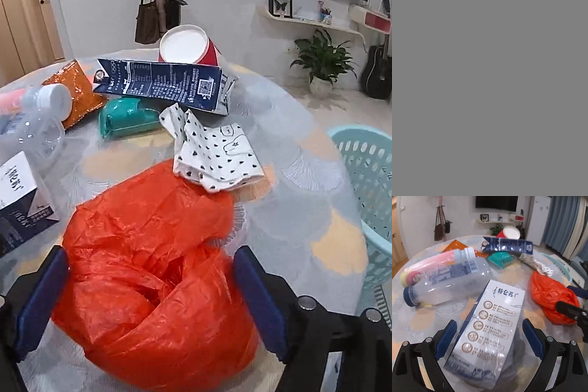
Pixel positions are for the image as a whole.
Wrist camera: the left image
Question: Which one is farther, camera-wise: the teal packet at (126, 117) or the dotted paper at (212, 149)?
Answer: the teal packet

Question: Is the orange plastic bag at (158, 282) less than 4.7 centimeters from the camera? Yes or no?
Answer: no

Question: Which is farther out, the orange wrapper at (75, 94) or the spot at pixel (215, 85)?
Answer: the orange wrapper at (75, 94)

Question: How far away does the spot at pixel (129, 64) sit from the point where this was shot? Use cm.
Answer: about 21.0 centimeters

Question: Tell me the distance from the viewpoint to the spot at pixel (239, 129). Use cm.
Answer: about 19.2 centimeters

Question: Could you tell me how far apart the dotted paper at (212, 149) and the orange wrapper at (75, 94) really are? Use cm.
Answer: about 17.1 centimeters

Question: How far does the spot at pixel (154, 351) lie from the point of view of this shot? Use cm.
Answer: about 7.9 centimeters

